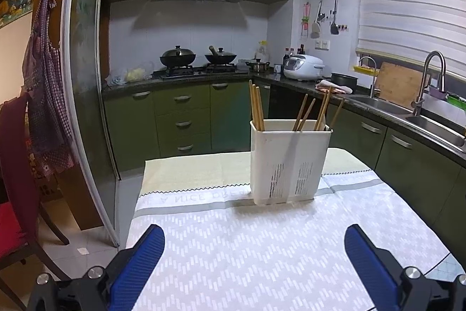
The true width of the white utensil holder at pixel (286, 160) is 0.14 metres.
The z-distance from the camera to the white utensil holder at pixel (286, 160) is 0.38 metres.
